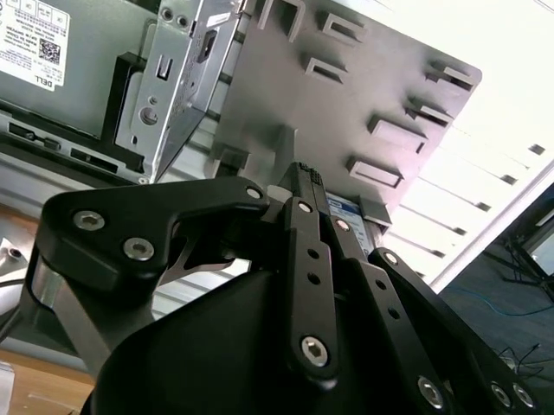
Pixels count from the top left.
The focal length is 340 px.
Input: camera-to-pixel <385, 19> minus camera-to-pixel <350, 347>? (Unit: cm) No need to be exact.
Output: 22
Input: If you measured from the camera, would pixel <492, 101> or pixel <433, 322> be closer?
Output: pixel <433, 322>
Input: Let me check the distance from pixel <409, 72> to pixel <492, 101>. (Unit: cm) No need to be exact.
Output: 9
